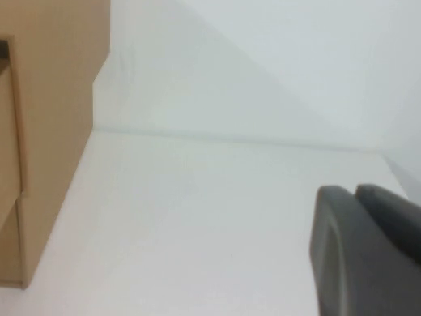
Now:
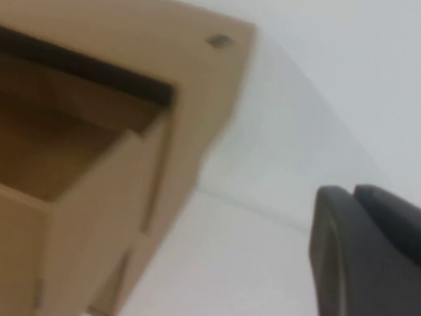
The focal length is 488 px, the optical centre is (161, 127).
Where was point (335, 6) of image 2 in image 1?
out of view
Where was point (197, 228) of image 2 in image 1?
[101, 168]
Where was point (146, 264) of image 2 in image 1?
[54, 220]
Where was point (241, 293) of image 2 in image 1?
[155, 216]
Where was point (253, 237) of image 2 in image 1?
[157, 159]
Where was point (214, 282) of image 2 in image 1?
[128, 214]
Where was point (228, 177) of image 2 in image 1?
[119, 110]
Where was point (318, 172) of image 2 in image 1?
[201, 80]
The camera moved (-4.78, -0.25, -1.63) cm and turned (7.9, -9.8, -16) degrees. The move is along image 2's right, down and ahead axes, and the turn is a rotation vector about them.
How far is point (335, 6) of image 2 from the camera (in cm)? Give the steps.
Match in image 1: out of view, so can't triangulate
Depth: about 64.6 cm
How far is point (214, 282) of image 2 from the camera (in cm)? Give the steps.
Match in image 1: (128, 214)
Lens distortion: small
With the camera's turn undone = (128, 214) rotated by (-7.9, 9.8, 16) degrees = (178, 283)
Parallax in x = 178 - 214 = -36 px
Pixels from centre = 178 - 161 = 17 px
Depth = (focal length * move right - pixels from centre * move ahead) / parallax = (488 * (-4.78) - 17 * (-1.63)) / (-36) = (-2332.64 - (-27.71)) / (-36) = -2304.93 / (-36) = 64.0 cm
